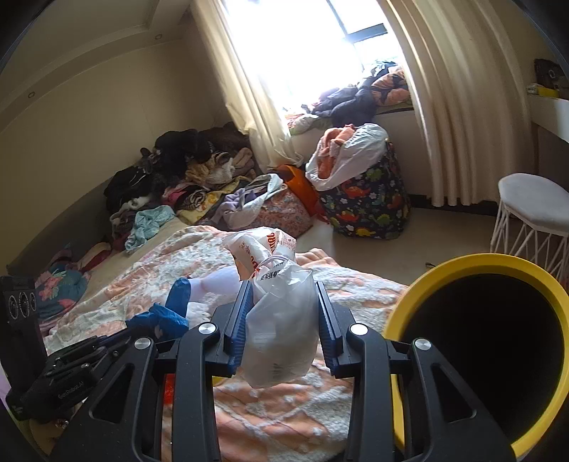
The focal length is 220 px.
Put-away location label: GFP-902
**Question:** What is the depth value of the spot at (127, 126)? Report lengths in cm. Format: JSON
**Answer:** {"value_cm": 170.1}

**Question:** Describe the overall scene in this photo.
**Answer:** The photo shows a cluttered room with a bed or couch covered in a patterned sheet, with clothes piled up behind it and more on the windowsill. Light comes through a window with pale curtains. A yellow-rimmed round container and a stool with a pale seat are on the right.

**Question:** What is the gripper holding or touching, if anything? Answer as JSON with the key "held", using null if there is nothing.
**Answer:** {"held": "crumpled, translucent whitish plastic packaging with some orange-red markings"}

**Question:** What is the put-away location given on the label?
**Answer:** The put-away location is GFP-902.

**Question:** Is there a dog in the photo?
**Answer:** No, there isn't.

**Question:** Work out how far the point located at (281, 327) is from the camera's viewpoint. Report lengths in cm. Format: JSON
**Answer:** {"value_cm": 9.8}

